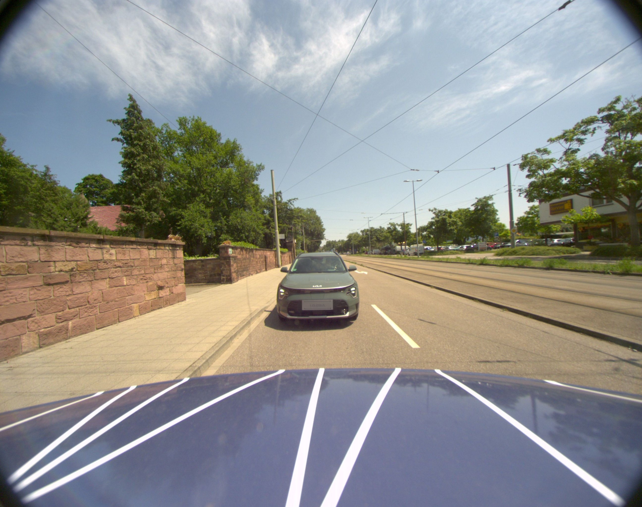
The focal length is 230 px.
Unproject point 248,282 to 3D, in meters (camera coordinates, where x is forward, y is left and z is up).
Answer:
(13.34, 4.35, -1.55)

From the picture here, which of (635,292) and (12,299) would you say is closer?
(12,299)

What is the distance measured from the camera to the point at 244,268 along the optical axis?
14337 millimetres

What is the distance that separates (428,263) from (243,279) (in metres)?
17.6

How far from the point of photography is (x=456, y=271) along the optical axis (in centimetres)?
1417

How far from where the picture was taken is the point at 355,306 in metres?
4.61

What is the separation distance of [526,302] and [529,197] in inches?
726

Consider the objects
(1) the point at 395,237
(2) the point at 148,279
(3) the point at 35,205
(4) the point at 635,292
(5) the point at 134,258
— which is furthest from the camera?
(1) the point at 395,237

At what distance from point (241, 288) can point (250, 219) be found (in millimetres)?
22321

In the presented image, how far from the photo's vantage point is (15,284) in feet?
11.2

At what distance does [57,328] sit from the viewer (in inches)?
154

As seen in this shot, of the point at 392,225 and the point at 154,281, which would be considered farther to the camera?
the point at 392,225

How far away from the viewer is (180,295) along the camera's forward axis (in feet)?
24.0

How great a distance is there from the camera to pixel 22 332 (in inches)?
137

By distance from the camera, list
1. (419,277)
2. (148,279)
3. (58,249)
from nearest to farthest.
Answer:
1. (58,249)
2. (148,279)
3. (419,277)

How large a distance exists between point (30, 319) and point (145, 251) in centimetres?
266

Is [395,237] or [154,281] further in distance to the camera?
[395,237]

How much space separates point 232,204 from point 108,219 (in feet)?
70.2

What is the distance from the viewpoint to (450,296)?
777cm

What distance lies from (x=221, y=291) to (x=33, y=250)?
7.18m

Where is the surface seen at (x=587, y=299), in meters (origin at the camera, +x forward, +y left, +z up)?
(6.15, -7.24, -1.19)

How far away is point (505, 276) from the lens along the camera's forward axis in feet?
36.2

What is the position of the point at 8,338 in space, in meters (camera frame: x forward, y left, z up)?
(3.30, 4.61, -1.21)
